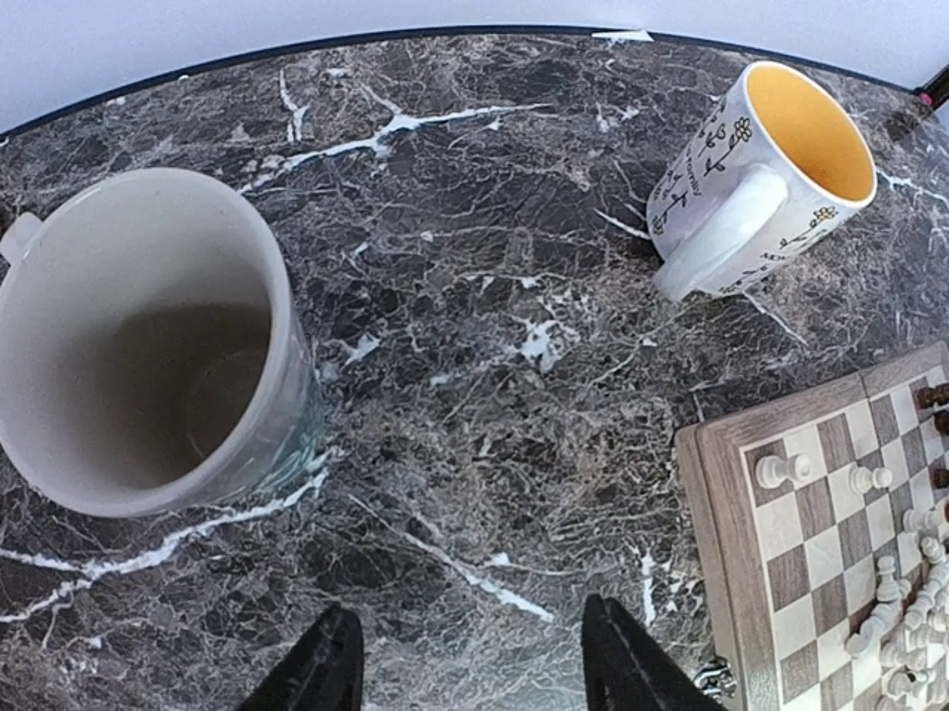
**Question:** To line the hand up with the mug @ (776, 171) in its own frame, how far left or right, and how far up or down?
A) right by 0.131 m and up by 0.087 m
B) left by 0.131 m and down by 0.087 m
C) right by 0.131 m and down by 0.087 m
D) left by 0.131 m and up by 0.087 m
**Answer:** A

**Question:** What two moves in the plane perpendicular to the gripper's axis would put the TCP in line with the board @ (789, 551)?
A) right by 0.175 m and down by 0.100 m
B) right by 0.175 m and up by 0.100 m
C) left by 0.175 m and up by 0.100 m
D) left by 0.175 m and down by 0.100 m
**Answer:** A

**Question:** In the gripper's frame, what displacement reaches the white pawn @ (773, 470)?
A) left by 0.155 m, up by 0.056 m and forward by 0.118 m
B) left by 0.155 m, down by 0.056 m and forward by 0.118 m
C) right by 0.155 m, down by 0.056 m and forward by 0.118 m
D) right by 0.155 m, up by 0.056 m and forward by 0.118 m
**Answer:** C

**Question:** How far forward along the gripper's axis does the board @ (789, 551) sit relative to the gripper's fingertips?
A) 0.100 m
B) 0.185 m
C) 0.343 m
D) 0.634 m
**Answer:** A

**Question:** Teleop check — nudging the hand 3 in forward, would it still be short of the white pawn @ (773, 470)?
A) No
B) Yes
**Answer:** B

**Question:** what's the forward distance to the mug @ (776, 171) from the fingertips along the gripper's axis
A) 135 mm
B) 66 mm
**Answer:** A

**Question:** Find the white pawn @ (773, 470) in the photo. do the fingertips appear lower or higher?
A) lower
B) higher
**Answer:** A

